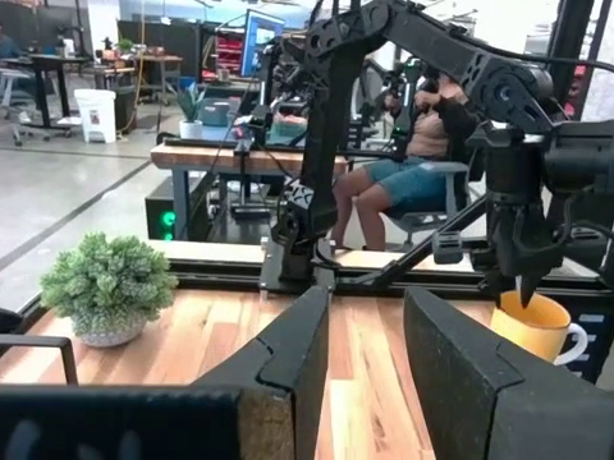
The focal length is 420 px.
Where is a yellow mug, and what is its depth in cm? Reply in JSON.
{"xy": [531, 325], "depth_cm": 49.0}
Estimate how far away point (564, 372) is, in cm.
6.4
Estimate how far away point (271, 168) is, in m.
1.78
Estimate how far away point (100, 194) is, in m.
3.77
